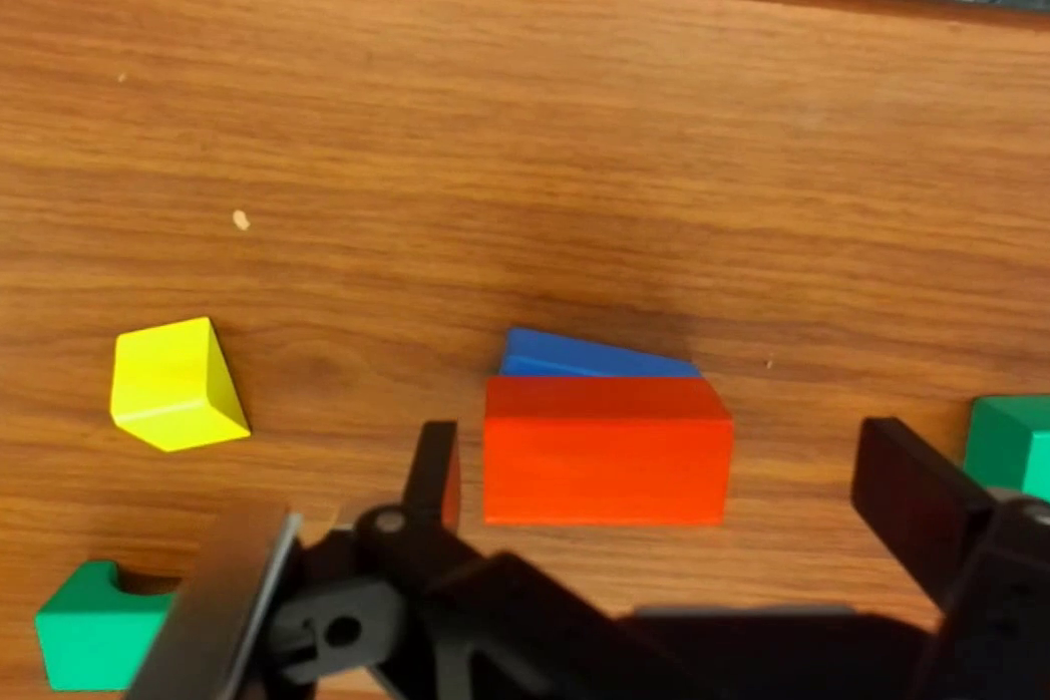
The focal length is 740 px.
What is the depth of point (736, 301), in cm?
23.2
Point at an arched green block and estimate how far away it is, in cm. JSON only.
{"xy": [98, 623], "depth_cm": 22.5}
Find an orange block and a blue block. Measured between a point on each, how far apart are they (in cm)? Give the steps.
Orange block: at (606, 447), depth ≈ 18.1 cm
Blue block: at (544, 354), depth ≈ 21.7 cm
Offset across the image ≈ 2.8 cm
Depth offset = 21.7 - 18.1 = 3.6 cm
Distance = √(offset across the image² + depth offset²) = √(2.8² + 3.6²) = 4.6 cm
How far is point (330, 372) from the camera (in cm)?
23.5
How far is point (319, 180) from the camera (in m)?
0.219
